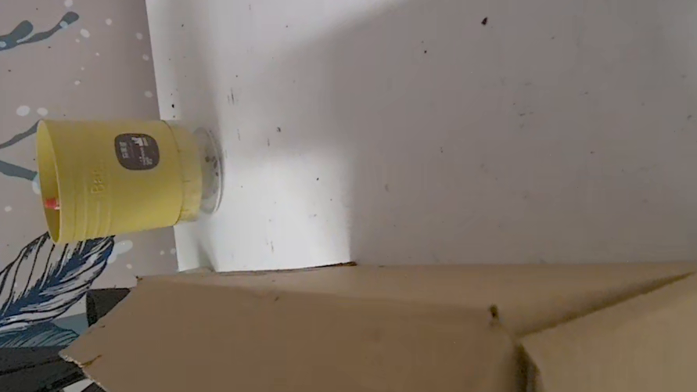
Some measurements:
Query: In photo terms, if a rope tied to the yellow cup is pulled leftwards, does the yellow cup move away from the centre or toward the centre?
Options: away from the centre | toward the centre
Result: away from the centre
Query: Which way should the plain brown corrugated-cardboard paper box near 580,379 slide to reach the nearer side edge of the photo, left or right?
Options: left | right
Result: right
